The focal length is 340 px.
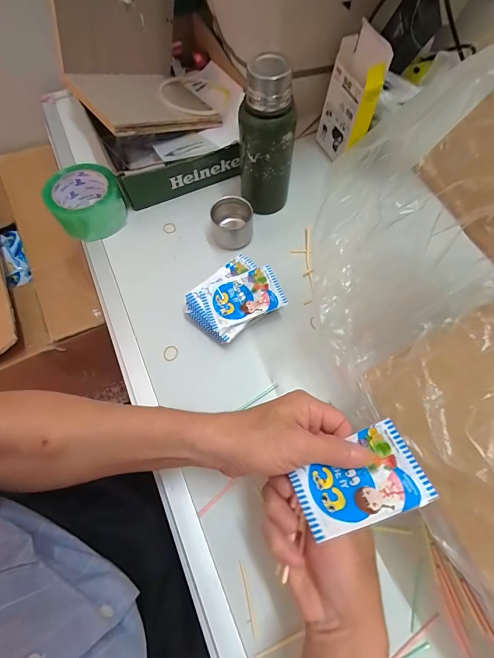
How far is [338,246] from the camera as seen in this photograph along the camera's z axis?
0.939ft

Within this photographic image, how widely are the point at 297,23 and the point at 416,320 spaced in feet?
1.64

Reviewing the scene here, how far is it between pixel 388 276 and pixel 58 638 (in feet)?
1.14

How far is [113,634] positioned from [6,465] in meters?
0.15

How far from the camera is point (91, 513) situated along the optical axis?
17.04 inches

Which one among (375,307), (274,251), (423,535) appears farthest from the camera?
(274,251)

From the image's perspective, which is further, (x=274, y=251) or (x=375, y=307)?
(x=274, y=251)

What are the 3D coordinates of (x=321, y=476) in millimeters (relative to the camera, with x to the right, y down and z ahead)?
(60, 120, 276)

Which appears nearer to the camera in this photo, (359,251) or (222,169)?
(359,251)

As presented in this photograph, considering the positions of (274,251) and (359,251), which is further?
(274,251)

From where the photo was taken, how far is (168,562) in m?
0.42

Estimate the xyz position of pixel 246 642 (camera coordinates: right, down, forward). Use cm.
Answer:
(0.0, 30.0, 32.4)

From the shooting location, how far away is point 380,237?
0.891 ft

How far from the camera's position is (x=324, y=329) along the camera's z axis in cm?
30.0

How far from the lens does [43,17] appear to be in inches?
15.31

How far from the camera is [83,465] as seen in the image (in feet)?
0.94

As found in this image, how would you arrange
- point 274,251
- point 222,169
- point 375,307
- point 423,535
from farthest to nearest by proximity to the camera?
point 274,251 → point 222,169 → point 423,535 → point 375,307

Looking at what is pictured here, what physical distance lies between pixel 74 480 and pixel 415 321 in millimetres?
332

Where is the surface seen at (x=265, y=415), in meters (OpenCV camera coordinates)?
(0.016, 0.072, 0.280)

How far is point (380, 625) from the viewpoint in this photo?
0.24 m

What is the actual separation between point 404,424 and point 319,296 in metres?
0.13

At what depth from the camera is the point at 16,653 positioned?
183 millimetres

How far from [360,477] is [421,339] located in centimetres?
12.7
